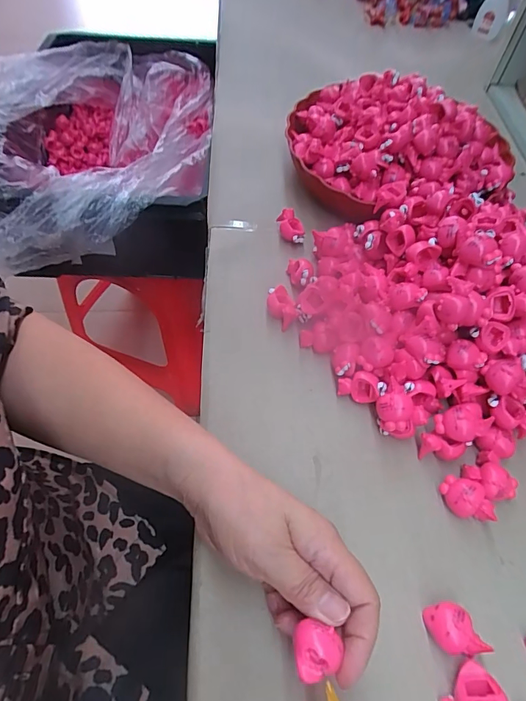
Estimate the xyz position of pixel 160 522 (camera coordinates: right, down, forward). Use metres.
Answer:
(-0.103, 0.173, 0.431)

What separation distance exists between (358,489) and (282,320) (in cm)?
15.0

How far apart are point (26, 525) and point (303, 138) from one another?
424 millimetres

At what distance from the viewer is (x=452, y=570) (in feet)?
0.923

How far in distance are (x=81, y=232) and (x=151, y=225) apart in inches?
4.07

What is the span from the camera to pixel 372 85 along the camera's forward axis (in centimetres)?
44.6

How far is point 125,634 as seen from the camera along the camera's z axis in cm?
33.1

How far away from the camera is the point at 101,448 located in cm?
28.8

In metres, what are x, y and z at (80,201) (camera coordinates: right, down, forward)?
(-0.246, -0.201, 0.577)

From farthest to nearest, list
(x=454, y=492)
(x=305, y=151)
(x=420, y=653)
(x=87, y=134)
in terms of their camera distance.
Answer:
(x=87, y=134)
(x=305, y=151)
(x=454, y=492)
(x=420, y=653)

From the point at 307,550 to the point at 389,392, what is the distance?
139 millimetres

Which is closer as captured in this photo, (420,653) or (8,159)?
(420,653)

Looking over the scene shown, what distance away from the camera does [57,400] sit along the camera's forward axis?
28.6 centimetres

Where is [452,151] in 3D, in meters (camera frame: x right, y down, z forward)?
(0.186, -0.195, 0.419)

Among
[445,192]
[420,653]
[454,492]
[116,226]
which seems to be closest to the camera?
[420,653]

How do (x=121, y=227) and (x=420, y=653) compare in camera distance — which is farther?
(x=121, y=227)

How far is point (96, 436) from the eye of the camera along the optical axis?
0.285m

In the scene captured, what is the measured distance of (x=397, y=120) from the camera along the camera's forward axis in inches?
16.86

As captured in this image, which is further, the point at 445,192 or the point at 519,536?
the point at 445,192

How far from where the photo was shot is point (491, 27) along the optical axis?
0.717 metres

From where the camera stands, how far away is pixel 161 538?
1.375 feet

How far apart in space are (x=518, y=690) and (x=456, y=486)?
0.373ft

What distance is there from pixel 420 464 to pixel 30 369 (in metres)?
0.287
